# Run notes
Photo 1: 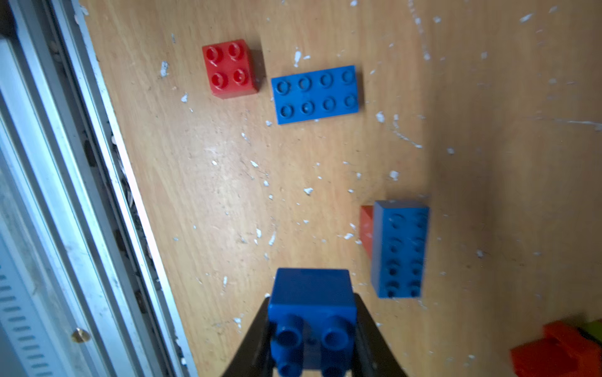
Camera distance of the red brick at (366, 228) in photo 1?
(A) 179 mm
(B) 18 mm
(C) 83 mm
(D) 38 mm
(A)
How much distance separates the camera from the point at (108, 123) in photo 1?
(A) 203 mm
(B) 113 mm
(A)
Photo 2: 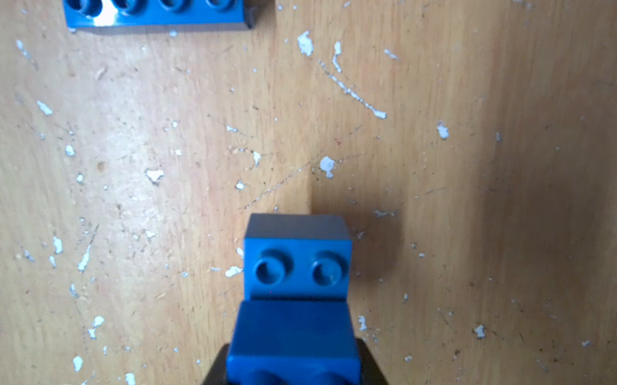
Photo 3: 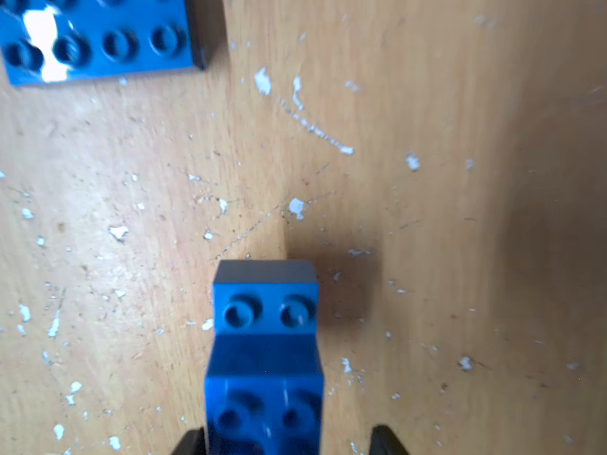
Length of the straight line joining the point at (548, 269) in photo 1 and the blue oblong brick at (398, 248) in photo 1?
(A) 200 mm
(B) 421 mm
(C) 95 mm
(A)
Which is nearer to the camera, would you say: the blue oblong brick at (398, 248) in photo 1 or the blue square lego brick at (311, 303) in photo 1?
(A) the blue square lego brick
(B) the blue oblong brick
(A)
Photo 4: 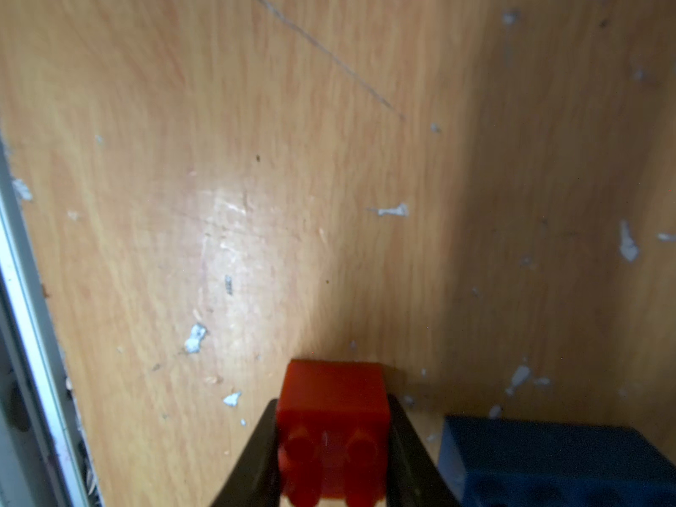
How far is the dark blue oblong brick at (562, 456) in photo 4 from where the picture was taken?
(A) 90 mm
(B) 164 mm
(A)
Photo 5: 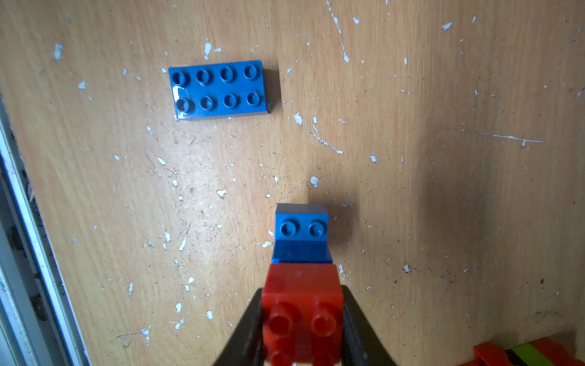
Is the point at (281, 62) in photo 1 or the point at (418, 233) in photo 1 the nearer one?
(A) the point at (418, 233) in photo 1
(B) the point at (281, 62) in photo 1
(A)
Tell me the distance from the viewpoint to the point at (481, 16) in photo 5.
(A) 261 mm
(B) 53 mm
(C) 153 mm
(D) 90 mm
(C)
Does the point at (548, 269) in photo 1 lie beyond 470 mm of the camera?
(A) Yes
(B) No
(B)
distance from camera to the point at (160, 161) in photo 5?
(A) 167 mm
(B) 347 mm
(A)
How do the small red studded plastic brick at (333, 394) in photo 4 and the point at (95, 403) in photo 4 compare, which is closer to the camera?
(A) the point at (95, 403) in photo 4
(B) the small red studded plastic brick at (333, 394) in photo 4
(B)
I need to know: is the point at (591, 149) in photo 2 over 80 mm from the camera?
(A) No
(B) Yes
(B)
